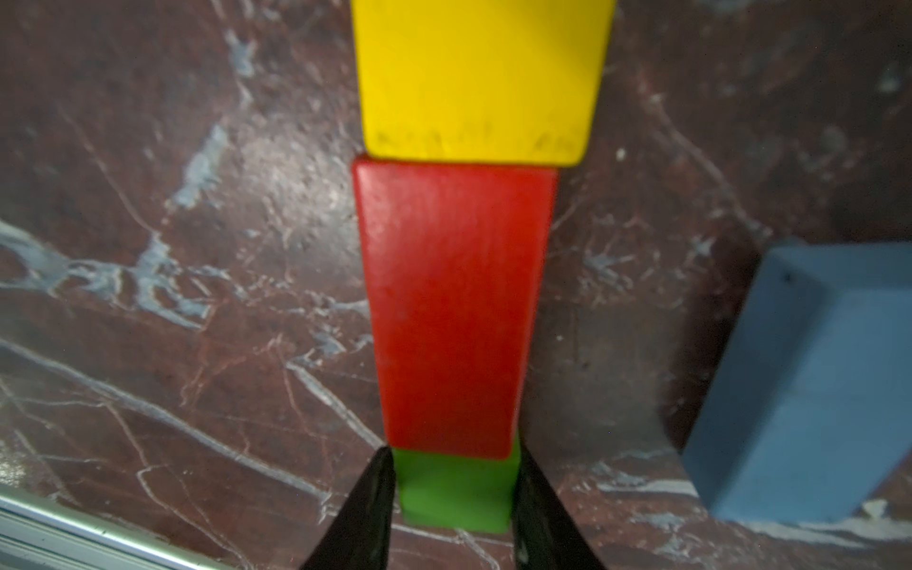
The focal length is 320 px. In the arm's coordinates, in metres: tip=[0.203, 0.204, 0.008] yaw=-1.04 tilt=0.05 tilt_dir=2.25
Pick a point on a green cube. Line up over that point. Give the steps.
Green cube: pixel (456, 494)
Spot straight below the gripper: (450, 462)
Error right in the image ≈ 0.003 m
Error up in the image ≈ 0.004 m
Image right, in the arm's axes = (cos(yaw), sin(yaw)) = (cos(-1.04), sin(-1.04)) = (0.506, -0.862)
Image up, in the arm's axes = (-sin(yaw), cos(yaw)) = (0.862, 0.506)
Move = error right × image right + error up × image up = 0.003 × (0.506, -0.862) + 0.004 × (0.862, 0.506) = (0.005, -0.001) m
Goal = tip + move = (0.203, 0.204) + (0.005, -0.001) = (0.208, 0.203) m
Distance to move = √(0.005² + (-0.001)²) = 0.005 m
Already lined up (within 0.02 m)? 0.005 < 0.02, so yes
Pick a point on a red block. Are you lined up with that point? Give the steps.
Red block: pixel (451, 306)
Spot straight below the gripper: (450, 462)
Error right in the image ≈ 0.000 m
Error up in the image ≈ 0.060 m
Image right, in the arm's axes = (cos(yaw), sin(yaw)) = (cos(-1.04), sin(-1.04)) = (0.506, -0.862)
Image up, in the arm's axes = (-sin(yaw), cos(yaw)) = (0.862, 0.506)
Move = error right × image right + error up × image up = 0.000 × (0.506, -0.862) + 0.060 × (0.862, 0.506) = (0.052, 0.030) m
Goal = tip + move = (0.203, 0.204) + (0.052, 0.030) = (0.255, 0.234) m
Distance to move = √(0.052² + 0.030²) = 0.060 m
Lined up (within 0.02 m)? 0.060 ≥ 0.02, so no
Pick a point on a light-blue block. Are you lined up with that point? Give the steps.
Light-blue block: pixel (809, 385)
Spot straight below the gripper: (450, 462)
Error right in the image ≈ 0.064 m
Error up in the image ≈ 0.048 m
Image right, in the arm's axes = (cos(yaw), sin(yaw)) = (cos(-1.04), sin(-1.04)) = (0.506, -0.862)
Image up, in the arm's axes = (-sin(yaw), cos(yaw)) = (0.862, 0.506)
Move = error right × image right + error up × image up = 0.064 × (0.506, -0.862) + 0.048 × (0.862, 0.506) = (0.074, -0.031) m
Goal = tip + move = (0.203, 0.204) + (0.074, -0.031) = (0.277, 0.173) m
Distance to move = √(0.074² + (-0.031)²) = 0.080 m
Lined up (within 0.02 m)? 0.080 ≥ 0.02, so no
